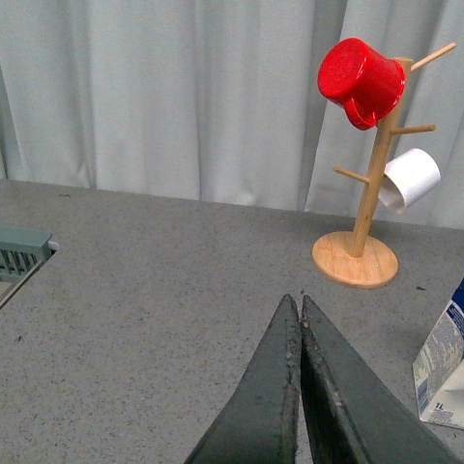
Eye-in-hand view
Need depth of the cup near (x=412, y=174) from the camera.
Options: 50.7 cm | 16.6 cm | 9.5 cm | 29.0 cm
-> 50.7 cm
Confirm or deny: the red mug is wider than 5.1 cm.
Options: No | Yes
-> Yes
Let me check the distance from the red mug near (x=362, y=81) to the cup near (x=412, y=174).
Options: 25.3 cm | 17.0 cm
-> 17.0 cm
